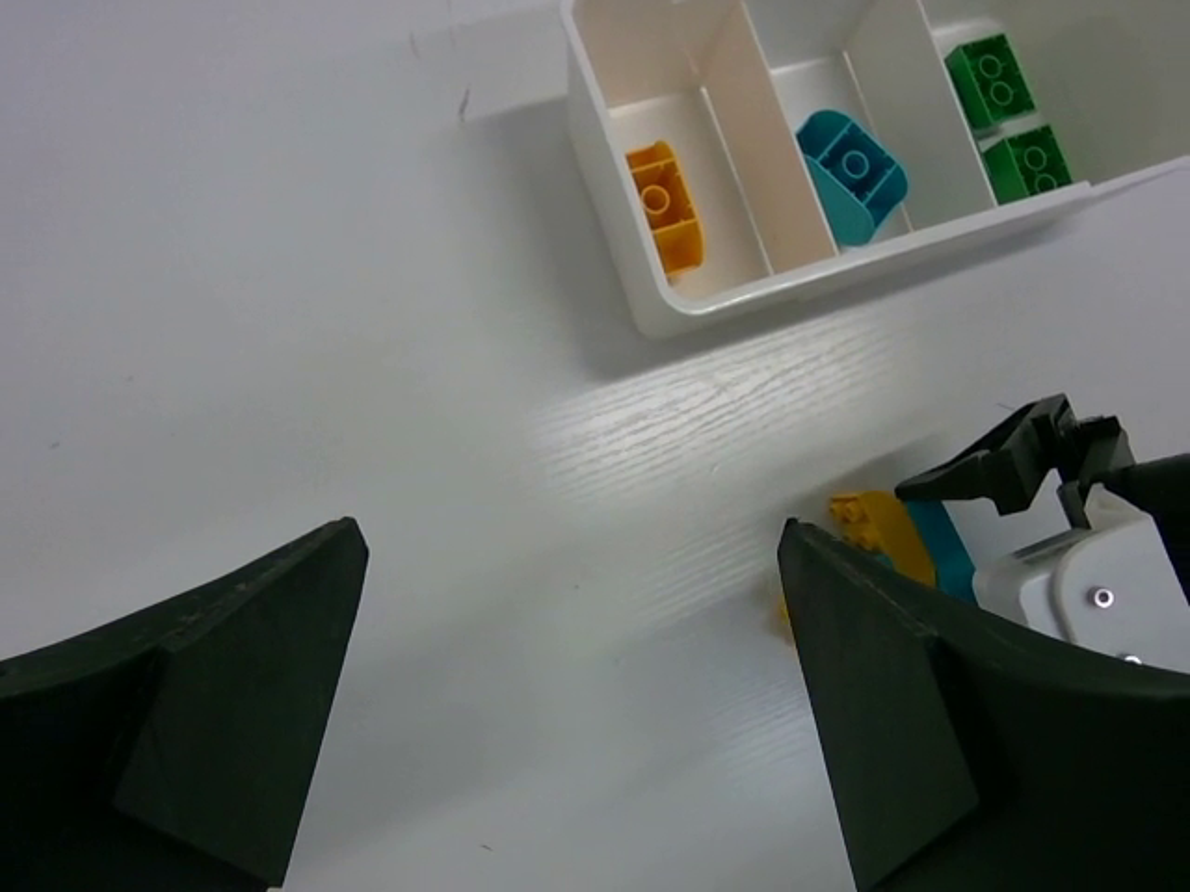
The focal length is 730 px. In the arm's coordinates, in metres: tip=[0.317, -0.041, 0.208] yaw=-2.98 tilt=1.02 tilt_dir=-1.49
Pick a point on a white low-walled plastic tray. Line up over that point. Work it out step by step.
White low-walled plastic tray: pixel (819, 275)
Spot straight below the gripper: (530, 546)
Error right in the picture ≈ 0.110 m
Error up in the picture ≈ 0.105 m
Picture right, in the arm's axes = (cos(yaw), sin(yaw)) = (cos(-2.98), sin(-2.98)) = (-0.987, -0.161)
Picture up, in the arm's axes = (-sin(yaw), cos(yaw)) = (0.161, -0.987)
Move = error right · picture right + error up · picture up = 0.110 · (-0.987, -0.161) + 0.105 · (0.161, -0.987) = (-0.092, -0.121) m
New position = tip + move = (0.317, -0.041) + (-0.092, -0.121) = (0.225, -0.162) m
Distance to move = √((-0.092)² + (-0.121)²) = 0.152 m
Already lined up (within 0.02 m)? 0.152 ≥ 0.02, so no
